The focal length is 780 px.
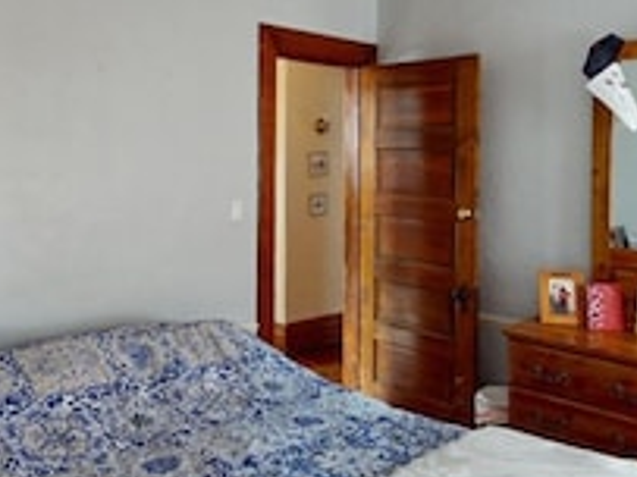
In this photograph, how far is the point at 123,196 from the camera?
10.1 ft

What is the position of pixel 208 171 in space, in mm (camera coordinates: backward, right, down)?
(-3396, -499, -296)

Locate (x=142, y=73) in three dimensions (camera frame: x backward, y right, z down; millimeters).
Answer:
(-3102, -725, -666)

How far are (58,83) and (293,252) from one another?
3.43m

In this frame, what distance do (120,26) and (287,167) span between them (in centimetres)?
308

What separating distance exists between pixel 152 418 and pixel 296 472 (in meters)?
0.58

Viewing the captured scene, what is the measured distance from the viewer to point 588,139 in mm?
3604

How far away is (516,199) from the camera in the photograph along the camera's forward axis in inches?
152

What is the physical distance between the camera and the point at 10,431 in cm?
217

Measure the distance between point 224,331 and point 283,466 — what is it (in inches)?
36.8

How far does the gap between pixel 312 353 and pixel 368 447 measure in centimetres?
386

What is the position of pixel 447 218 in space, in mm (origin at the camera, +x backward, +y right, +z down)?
(-3943, 611, -101)

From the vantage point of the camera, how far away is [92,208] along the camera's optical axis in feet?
9.72

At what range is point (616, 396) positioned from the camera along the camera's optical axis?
3114 millimetres

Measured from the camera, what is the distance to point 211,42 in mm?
3382

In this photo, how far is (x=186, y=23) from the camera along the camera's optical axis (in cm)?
327

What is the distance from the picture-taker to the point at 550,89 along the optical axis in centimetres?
372

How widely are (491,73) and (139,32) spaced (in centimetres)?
175
